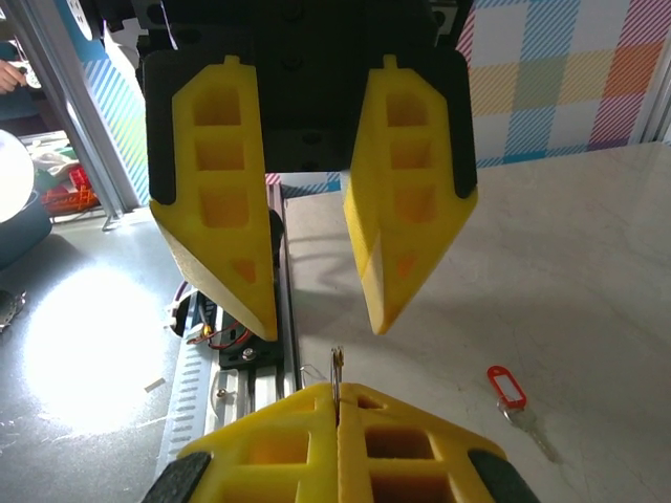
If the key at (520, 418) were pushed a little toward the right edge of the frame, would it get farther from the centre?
yes

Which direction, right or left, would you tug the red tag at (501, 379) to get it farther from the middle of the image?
right

